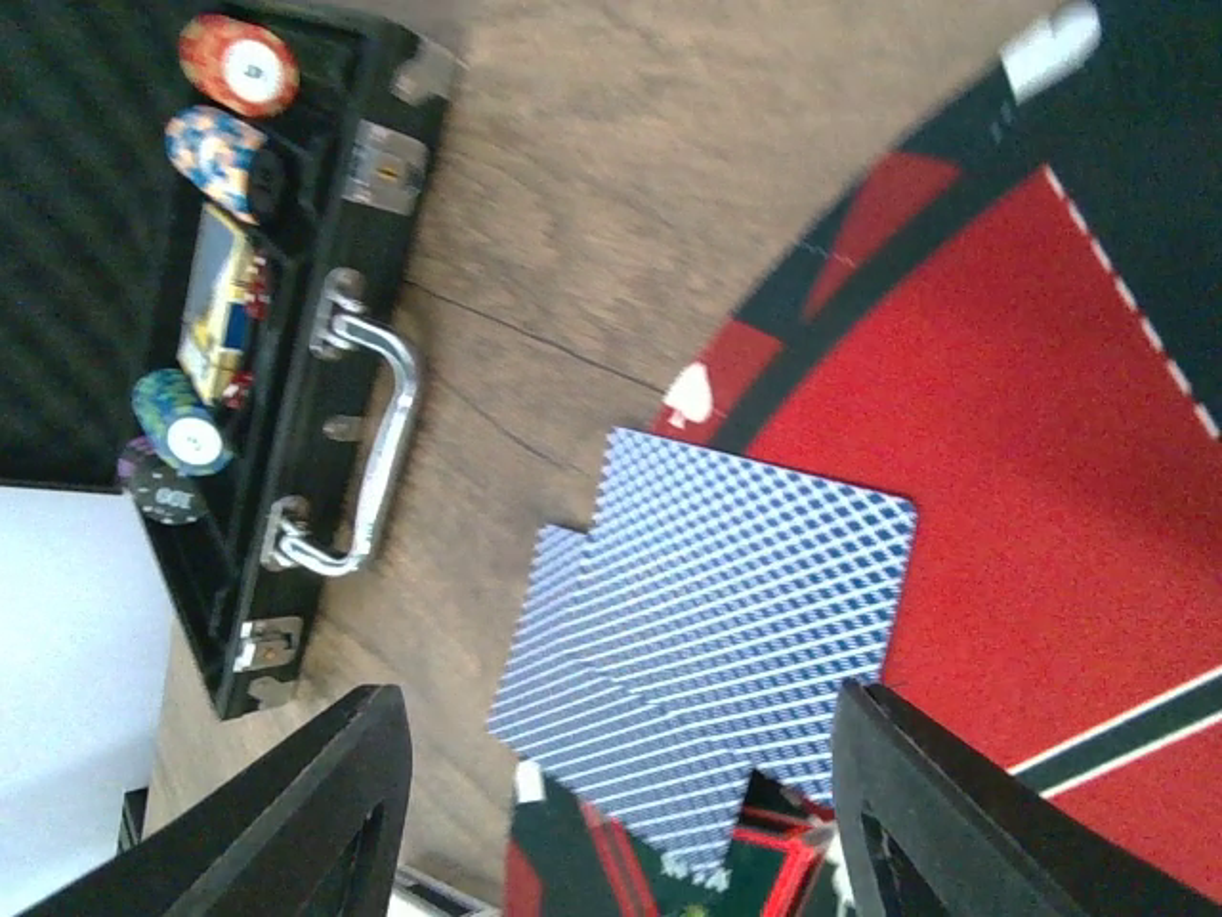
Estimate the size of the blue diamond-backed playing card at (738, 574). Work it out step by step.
Physical size ≈ 6.1 cm
Endpoints: (691, 729), (772, 466)
Size in the image = √((772 - 691)² + (729 - 466)²) = 275 px
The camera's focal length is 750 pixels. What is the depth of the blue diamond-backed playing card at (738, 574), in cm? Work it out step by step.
Distance from the camera = focal length × physical size / size in the image = 750 × 6.1 / 275 = 16.6 cm
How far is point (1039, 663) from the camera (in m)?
0.124
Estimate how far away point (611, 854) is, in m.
0.193
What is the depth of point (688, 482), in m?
0.180
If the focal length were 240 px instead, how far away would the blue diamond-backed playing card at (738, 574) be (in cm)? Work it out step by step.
Distance from the camera = focal length × physical size / size in the image = 240 × 6.1 / 275 = 5.3 cm
